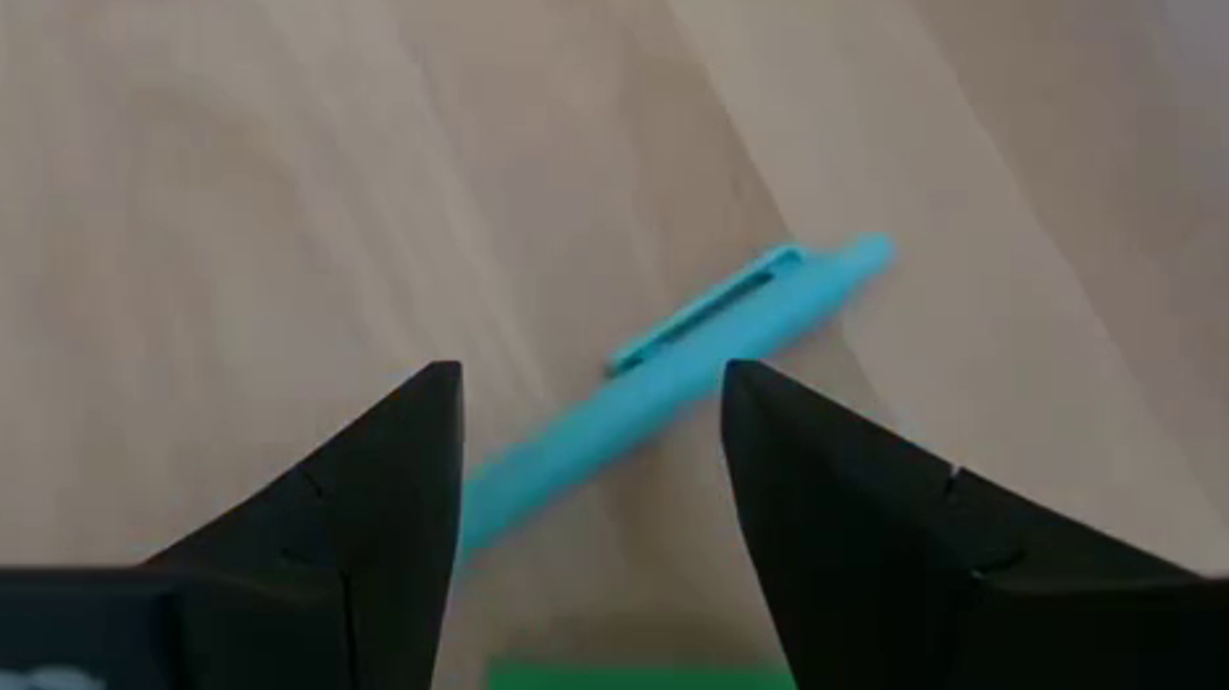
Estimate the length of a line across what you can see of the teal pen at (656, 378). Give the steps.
True size ~ 1.3 cm
Edge pixels: (631, 340), (679, 412)
Size in pixels = sqrt((679 - 631)**2 + (412 - 340)**2) = 87 px
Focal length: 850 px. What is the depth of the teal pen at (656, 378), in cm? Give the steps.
Depth = focal length * true size / size in pixels = 850 * 1.3 / 87 = 12.7 cm
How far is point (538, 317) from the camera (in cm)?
13.3
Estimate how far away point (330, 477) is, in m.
0.072
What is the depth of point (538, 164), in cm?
14.1
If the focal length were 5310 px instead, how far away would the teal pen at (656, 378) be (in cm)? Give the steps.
Depth = focal length * true size / size in pixels = 5310 * 1.3 / 87 = 79.3 cm
